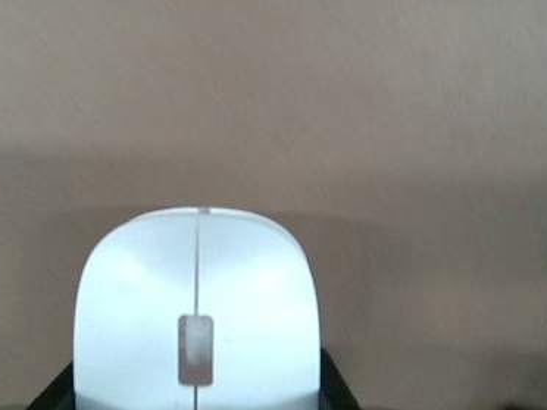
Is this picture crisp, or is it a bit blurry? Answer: A bit blurry
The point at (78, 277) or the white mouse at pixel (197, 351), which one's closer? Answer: the white mouse at pixel (197, 351)
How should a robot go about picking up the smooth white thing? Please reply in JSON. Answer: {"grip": "hold it gently by its left and right sides", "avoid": "pressing on the buttons or the scroll wheel"}
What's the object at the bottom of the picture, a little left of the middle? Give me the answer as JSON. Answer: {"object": "white computer mouse"}
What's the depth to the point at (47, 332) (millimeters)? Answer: 171 millimetres
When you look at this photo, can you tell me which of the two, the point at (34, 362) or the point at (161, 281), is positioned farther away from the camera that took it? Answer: the point at (34, 362)
